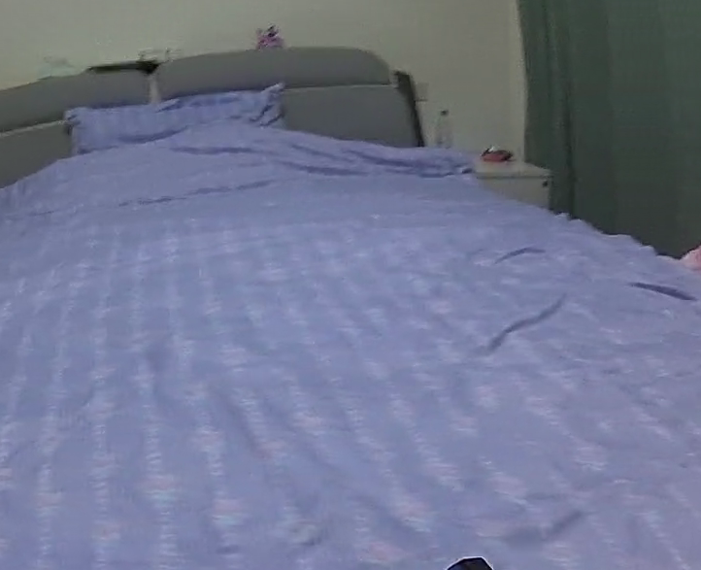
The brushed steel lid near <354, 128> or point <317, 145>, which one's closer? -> not in view
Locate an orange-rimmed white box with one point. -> not in this picture
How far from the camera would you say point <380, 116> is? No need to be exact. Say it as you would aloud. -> two hundred fourteen centimetres
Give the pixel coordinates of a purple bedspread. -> <248, 364>
